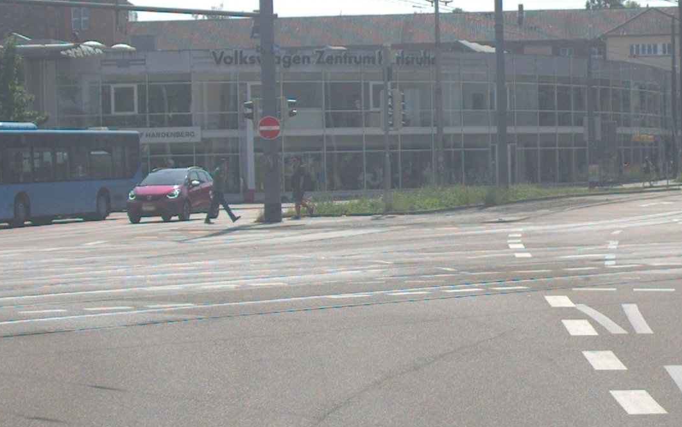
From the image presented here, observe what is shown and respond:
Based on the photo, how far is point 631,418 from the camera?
13806mm

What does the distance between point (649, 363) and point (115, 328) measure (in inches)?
216

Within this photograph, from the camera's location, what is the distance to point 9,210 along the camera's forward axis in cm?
6269

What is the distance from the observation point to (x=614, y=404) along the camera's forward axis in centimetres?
1450

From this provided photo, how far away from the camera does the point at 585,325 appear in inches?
803

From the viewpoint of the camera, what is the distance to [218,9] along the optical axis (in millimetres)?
57221

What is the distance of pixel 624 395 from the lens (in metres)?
14.9

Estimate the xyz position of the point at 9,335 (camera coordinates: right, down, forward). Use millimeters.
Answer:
(-2988, 1092, 19970)

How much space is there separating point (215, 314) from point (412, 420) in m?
8.44

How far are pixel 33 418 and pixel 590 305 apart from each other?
985cm

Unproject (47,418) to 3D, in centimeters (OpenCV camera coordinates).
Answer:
(-180, 125, 1357)

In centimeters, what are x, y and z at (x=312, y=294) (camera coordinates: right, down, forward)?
(-32, 91, 2500)

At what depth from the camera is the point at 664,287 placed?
25.0 m

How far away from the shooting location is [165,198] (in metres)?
63.1

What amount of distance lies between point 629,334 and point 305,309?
162 inches

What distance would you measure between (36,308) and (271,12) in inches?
1344

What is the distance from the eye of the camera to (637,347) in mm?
18519
